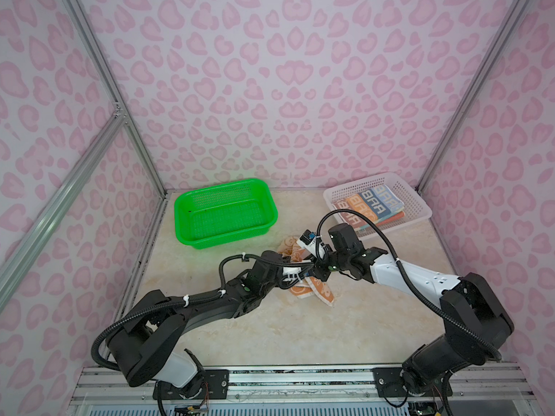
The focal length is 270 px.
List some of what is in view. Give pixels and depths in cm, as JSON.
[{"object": "aluminium diagonal frame bar", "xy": [7, 277], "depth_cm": 53.2}, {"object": "green plastic basket", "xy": [205, 217], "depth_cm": 113.6}]
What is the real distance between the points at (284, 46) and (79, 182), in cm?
70.9
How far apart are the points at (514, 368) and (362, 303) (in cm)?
44.5
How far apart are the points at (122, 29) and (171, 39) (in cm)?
13.3
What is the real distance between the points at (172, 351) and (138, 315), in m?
0.091
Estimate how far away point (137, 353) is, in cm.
43.7
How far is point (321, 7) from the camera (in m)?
0.765
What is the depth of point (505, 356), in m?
0.819
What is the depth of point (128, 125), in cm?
98.0
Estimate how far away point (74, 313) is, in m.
0.755
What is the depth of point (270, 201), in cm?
107.2
